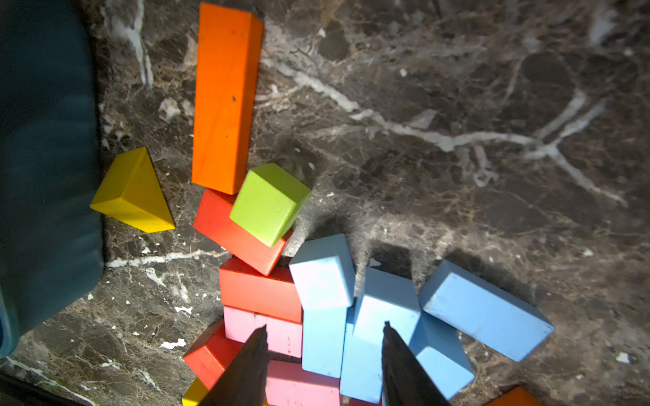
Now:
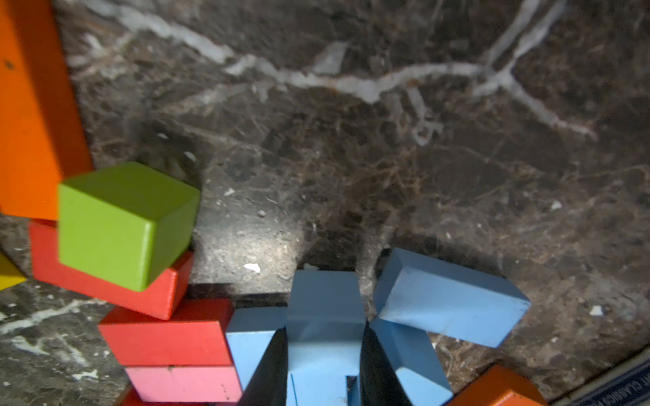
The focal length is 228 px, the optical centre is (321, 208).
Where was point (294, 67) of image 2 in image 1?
[397, 121]
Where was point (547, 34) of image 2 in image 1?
[587, 125]
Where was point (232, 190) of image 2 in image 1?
[332, 193]
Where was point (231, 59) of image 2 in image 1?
[356, 110]
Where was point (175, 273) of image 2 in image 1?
[283, 243]
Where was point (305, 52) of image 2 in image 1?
[406, 112]
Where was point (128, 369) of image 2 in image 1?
[226, 309]
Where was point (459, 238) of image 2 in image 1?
[500, 263]
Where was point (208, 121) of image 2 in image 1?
[329, 146]
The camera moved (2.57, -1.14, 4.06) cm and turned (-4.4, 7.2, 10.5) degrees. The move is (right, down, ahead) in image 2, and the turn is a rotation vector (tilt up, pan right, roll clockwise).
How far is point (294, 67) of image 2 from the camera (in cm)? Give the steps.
In image 1: (397, 121)
Lens distortion: small, but non-square pixels can throw off triangulation
Depth by eye ≈ 8.2 cm
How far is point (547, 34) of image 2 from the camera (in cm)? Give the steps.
In image 1: (587, 125)
Lens distortion: small, but non-square pixels can throw off triangulation
Depth by eye ≈ 7.6 cm
